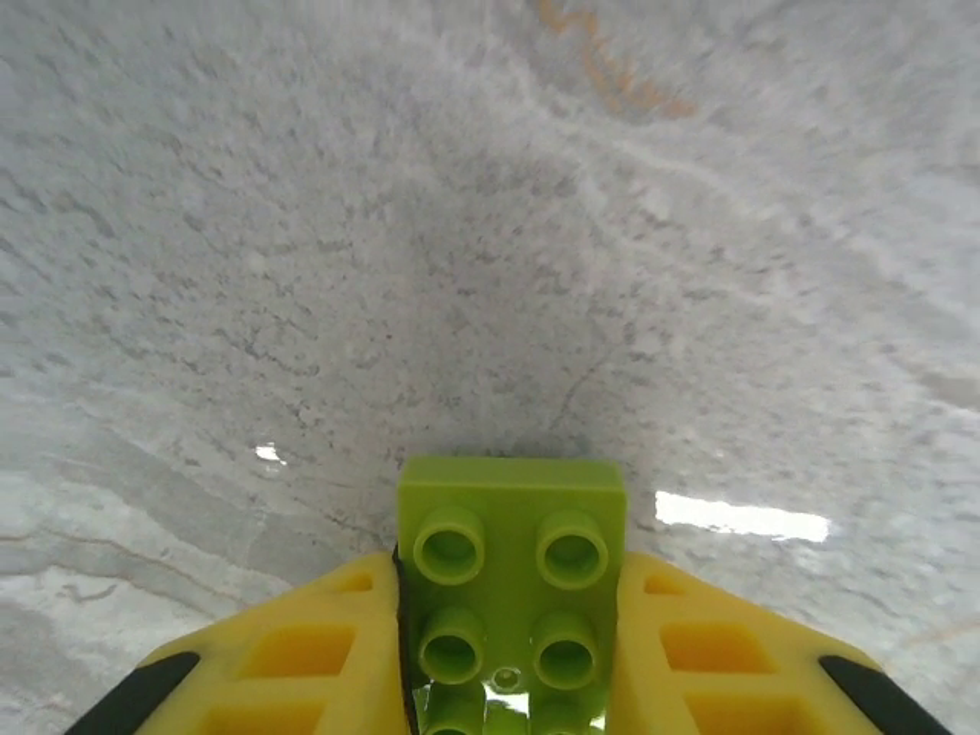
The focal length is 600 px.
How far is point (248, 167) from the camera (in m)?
0.09
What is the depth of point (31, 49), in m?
0.08
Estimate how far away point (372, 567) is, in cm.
8.5
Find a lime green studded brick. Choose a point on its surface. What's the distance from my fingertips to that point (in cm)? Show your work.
Where the fingertips would meet: at (505, 594), depth ≈ 9.3 cm
Lime green studded brick: at (509, 542), depth ≈ 8.2 cm
Forward = object depth - fingertip depth = 8.2 - 9.3 = -1.1 cm
Right of the fingertips ≈ 0.0 cm
Down from the fingertips ≈ -1.1 cm
Total distance = √(forward² + right² + down²) = √((-1.1)² + 0.0² + (-1.1)²) = 1.6 cm
